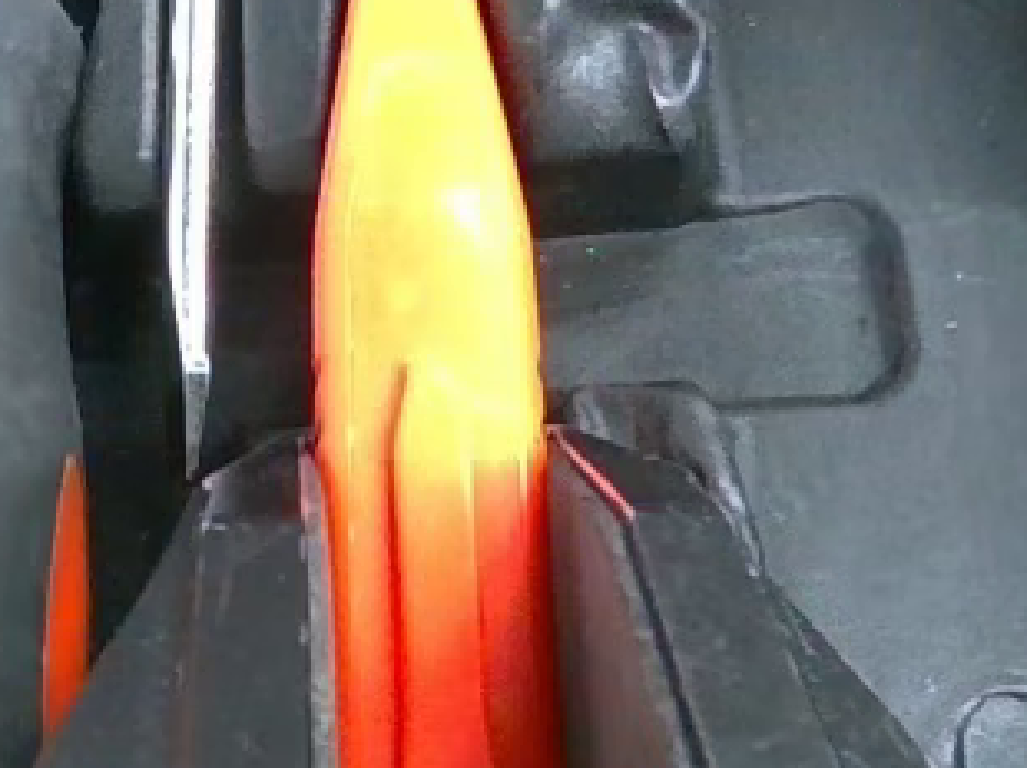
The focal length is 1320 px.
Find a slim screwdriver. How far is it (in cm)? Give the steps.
Pixel: (429, 441)
Endpoints: (317, 430), (545, 421)
Apparent size = √((545 − 317)² + (430 − 421)²) = 228 px
Real size ≈ 1.6 cm
Depth = focal length × real size ÷ apparent size = 1320 × 1.6 ÷ 228 = 9.3 cm
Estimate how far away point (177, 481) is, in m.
0.12
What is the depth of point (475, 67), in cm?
10.9
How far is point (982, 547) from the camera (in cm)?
11.0
